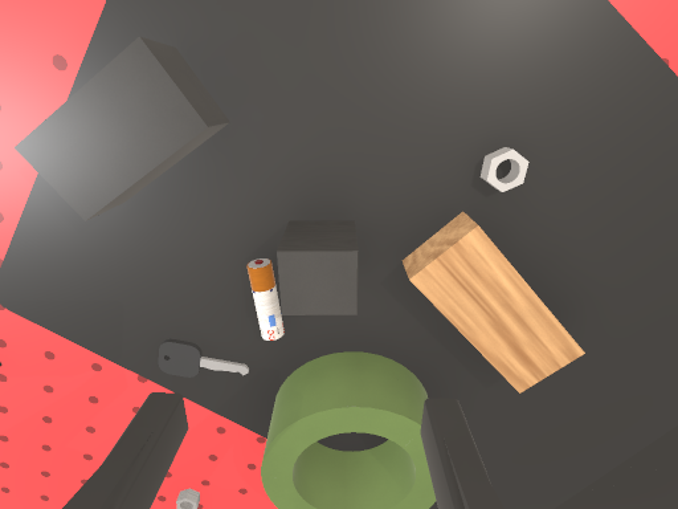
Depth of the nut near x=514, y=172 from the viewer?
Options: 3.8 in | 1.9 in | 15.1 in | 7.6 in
7.6 in
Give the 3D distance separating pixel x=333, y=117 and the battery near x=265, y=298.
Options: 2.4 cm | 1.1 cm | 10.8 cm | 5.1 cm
10.8 cm
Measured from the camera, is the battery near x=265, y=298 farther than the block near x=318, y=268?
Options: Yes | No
Yes
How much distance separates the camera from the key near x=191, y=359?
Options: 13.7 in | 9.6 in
9.6 in
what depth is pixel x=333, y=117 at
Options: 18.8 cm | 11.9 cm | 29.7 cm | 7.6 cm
18.8 cm
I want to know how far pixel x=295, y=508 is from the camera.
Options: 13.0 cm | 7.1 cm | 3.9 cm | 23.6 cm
23.6 cm
